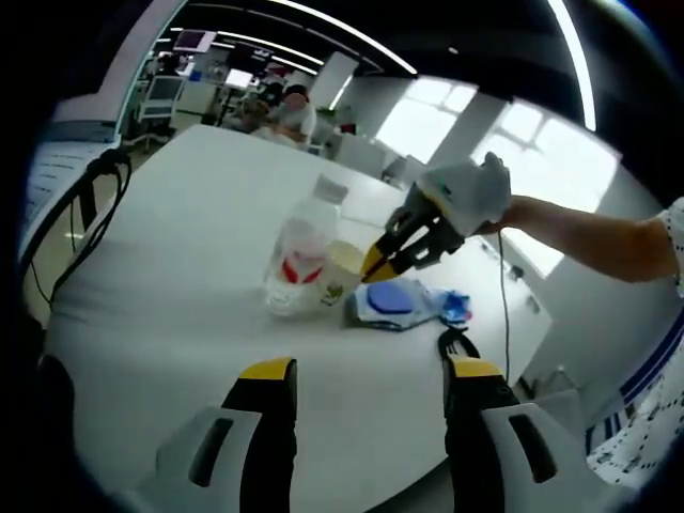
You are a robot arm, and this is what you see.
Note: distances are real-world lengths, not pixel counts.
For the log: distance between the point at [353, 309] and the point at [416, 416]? Roughly 18.7 centimeters in a straight line.
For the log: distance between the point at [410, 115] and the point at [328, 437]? Roughly 449.5 centimeters in a straight line.
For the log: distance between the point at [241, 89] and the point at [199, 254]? Roughly 331.3 centimeters in a straight line.
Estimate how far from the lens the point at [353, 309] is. Estimated at 34.8 centimeters.
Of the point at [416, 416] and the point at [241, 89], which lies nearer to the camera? Closer: the point at [416, 416]
